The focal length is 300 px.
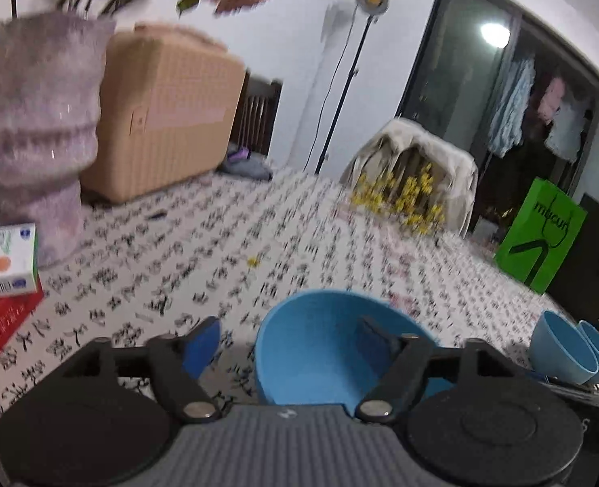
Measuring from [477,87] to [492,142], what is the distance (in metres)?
0.75

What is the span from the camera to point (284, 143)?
1.78 m

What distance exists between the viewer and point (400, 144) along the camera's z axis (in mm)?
1274

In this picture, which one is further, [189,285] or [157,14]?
[157,14]

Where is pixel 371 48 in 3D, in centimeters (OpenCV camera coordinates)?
(46.5, -123.4, 158.8)

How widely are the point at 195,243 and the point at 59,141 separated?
0.705 ft

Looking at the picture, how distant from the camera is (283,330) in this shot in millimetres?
211

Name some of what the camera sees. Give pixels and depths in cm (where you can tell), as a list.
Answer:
- pink vase (38, 140)
- tan suitcase (163, 116): 36.1 cm
- green bag (543, 233): 61.9 cm
- large blue bowl (312, 350): 23.3 cm

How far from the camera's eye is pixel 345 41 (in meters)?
1.56

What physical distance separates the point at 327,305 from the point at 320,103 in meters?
1.79

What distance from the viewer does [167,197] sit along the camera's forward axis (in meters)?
0.45

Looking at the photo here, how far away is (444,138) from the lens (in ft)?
6.56

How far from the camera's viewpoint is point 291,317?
217 mm

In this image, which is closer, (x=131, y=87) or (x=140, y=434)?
(x=140, y=434)

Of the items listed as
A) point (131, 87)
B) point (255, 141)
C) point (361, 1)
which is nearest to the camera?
point (131, 87)

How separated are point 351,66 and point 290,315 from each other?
6.070 feet

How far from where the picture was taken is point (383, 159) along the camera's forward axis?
51.97 inches

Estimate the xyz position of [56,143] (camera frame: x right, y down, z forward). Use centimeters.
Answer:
(-20.6, -8.7, 18.5)
